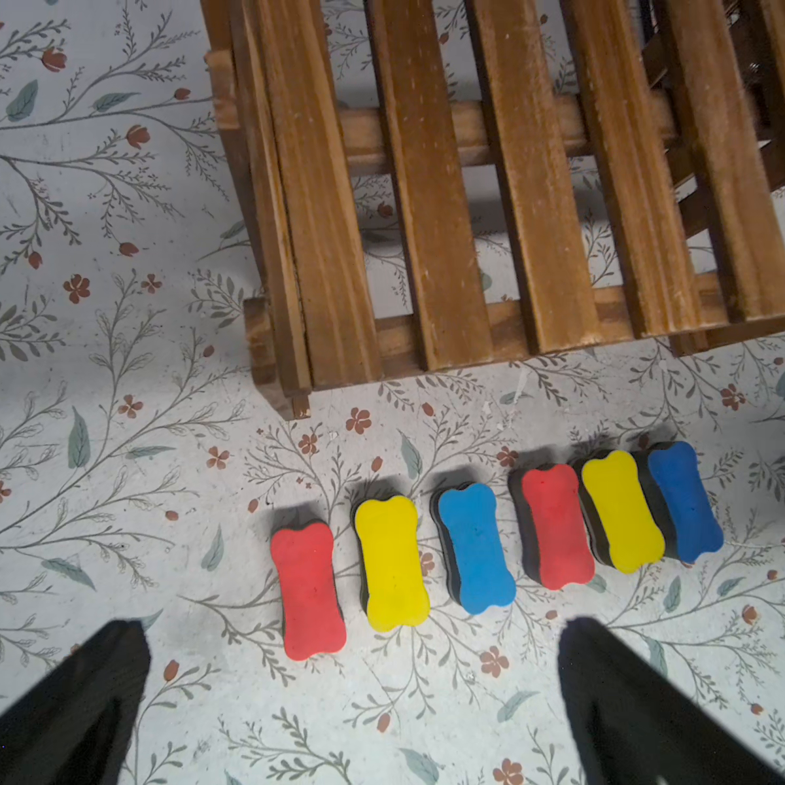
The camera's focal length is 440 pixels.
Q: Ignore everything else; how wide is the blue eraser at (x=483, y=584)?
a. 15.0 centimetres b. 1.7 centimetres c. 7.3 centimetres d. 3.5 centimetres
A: d
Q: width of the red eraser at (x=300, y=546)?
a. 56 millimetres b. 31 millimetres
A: b
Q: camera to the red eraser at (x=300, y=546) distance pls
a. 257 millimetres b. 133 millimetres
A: a
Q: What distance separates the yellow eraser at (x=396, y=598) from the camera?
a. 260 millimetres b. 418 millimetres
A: a
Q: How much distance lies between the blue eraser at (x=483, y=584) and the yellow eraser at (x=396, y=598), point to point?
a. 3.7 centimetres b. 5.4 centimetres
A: b
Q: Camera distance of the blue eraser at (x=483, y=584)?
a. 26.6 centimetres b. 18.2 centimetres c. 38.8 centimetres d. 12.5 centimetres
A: a
